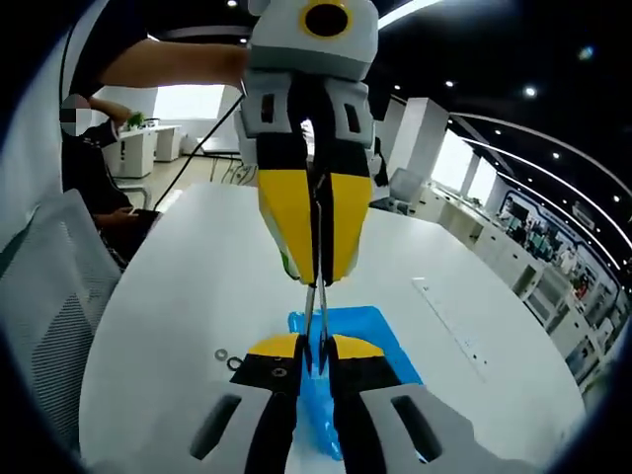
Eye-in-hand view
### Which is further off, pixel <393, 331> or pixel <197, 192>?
pixel <197, 192>

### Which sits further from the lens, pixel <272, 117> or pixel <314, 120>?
pixel <314, 120>

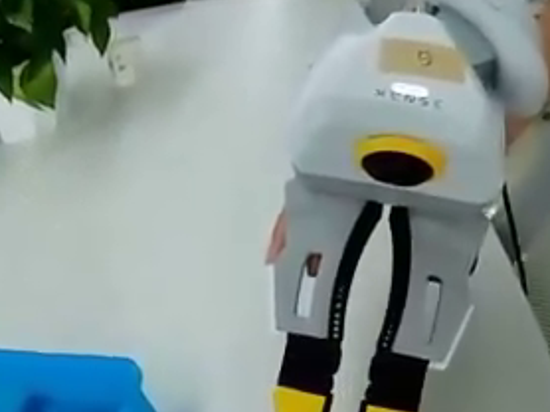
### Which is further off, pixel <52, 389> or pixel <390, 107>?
pixel <52, 389>

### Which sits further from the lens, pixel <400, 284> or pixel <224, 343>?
pixel <224, 343>

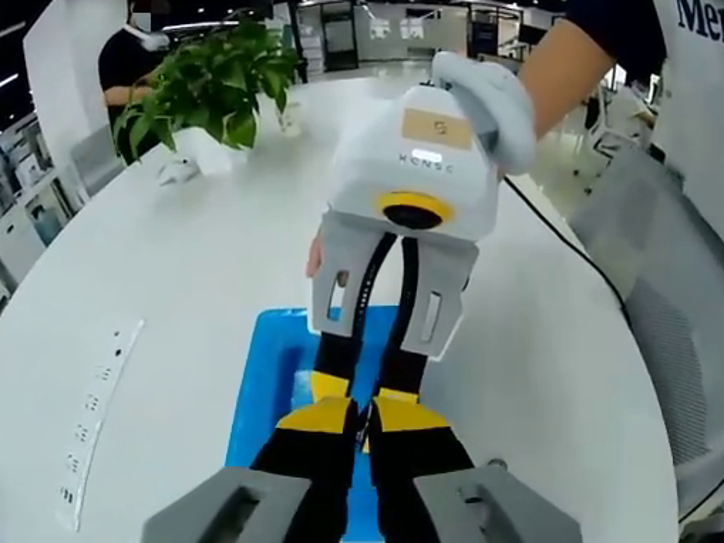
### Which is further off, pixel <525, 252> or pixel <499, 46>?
pixel <499, 46>

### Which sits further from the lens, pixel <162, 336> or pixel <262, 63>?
pixel <262, 63>

